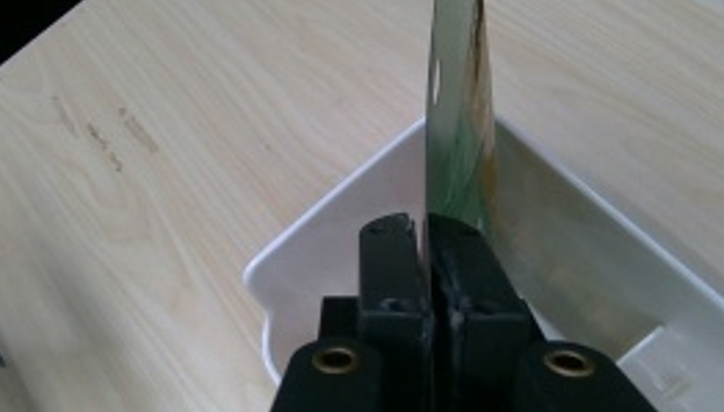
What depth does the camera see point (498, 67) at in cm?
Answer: Estimated at 35.8 centimetres.
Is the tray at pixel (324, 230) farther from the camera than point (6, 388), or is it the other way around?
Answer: Point (6, 388) lies farther out.
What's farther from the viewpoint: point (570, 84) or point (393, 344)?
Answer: It would be point (570, 84).
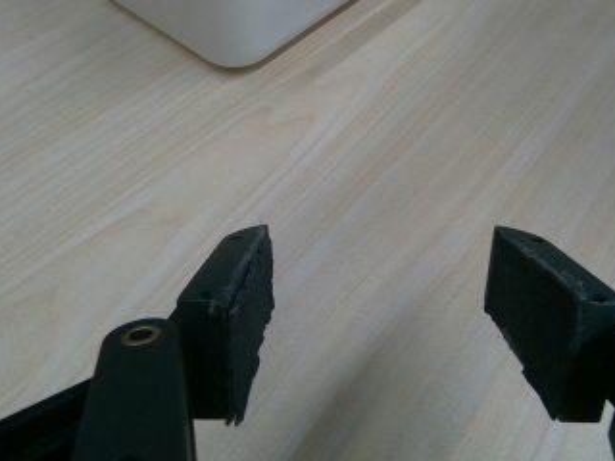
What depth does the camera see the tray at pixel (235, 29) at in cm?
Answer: Estimated at 20.4 centimetres.
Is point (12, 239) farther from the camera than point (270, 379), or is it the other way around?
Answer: Point (12, 239) lies farther out.
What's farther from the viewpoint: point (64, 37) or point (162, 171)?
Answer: It would be point (64, 37).
